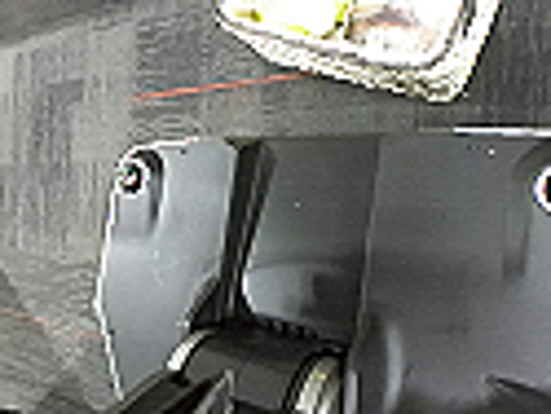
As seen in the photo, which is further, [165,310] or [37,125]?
[37,125]

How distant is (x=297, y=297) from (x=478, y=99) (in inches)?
17.10

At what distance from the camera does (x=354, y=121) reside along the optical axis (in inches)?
27.66

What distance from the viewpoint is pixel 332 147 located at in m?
0.472

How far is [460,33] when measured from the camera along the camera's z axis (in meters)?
0.480

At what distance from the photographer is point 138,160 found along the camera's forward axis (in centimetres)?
58.2

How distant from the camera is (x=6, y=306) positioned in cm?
124.6

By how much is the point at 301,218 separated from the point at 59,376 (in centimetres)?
102.2

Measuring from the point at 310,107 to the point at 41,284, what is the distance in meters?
0.962

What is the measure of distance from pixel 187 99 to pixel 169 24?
19.4 cm

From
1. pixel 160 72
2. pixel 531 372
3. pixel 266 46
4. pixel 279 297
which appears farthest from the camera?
pixel 160 72

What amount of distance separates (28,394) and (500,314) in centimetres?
135.4

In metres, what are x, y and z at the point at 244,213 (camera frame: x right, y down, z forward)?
(-0.038, 0.008, 0.488)

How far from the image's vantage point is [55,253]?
3.709ft

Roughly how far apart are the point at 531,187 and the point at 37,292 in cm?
128.5

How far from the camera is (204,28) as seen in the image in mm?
875

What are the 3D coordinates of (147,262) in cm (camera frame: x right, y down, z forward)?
(-18.1, 7.8, 55.2)

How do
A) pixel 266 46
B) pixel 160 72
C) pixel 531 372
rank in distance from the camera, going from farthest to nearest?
pixel 160 72 → pixel 266 46 → pixel 531 372

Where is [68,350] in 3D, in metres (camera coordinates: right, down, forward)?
(-0.580, 0.402, 1.091)

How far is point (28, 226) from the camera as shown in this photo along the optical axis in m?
1.197

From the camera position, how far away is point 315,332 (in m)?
0.436

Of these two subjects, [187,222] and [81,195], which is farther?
[81,195]

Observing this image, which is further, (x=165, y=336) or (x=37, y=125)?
(x=37, y=125)
